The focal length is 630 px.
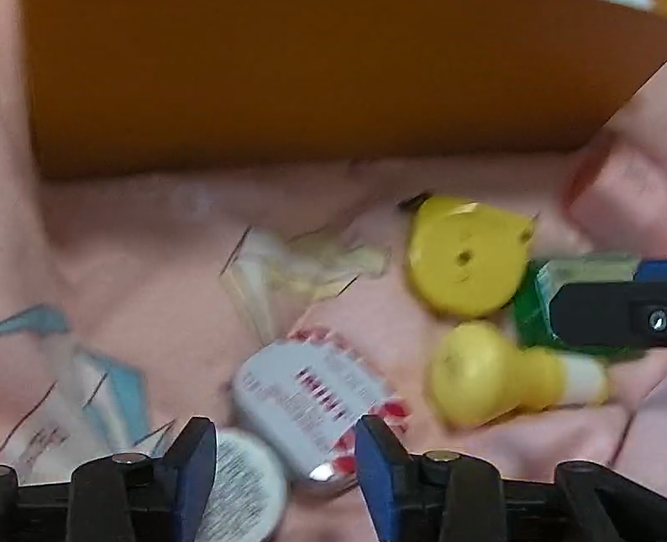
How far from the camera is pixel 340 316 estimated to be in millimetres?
255

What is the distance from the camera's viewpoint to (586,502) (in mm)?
85

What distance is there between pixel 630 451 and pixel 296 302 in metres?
0.149

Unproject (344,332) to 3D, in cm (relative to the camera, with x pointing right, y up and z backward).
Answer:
(0.5, -2.4, -25.1)

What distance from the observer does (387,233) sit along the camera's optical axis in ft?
0.930

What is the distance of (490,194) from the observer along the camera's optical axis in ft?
1.003

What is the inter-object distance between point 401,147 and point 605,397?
0.148 metres

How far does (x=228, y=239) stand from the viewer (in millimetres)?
246

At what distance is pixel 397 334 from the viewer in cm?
25.6

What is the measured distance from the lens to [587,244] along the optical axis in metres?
0.313

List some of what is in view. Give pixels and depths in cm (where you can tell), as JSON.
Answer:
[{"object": "oval tin", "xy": [313, 394], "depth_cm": 21.5}, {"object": "round white tin", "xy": [242, 495], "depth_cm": 18.3}, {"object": "orange box", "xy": [322, 58], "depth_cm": 22.3}, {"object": "clear plastic bag", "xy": [296, 268]}]

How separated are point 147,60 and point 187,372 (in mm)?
112

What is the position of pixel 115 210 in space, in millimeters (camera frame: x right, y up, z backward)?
(-86, 24, -238)

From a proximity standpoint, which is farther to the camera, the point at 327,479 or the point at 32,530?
the point at 327,479

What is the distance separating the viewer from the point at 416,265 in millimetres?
268

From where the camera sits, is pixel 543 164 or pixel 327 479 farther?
pixel 543 164

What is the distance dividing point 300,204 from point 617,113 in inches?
7.71

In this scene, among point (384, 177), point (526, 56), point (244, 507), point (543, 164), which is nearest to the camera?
point (244, 507)
